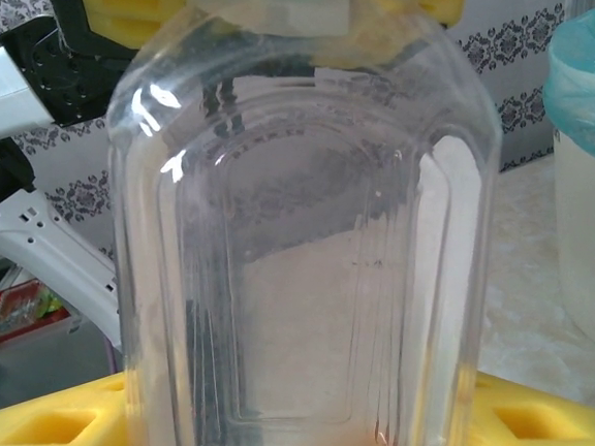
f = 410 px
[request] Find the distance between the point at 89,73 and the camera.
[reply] 22.0 centimetres
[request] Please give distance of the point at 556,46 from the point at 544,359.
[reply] 31.9 centimetres
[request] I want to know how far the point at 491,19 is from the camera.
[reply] 67.5 centimetres
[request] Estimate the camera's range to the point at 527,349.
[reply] 45.7 centimetres
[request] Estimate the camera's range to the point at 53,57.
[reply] 22.2 centimetres
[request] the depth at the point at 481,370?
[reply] 45.2 centimetres
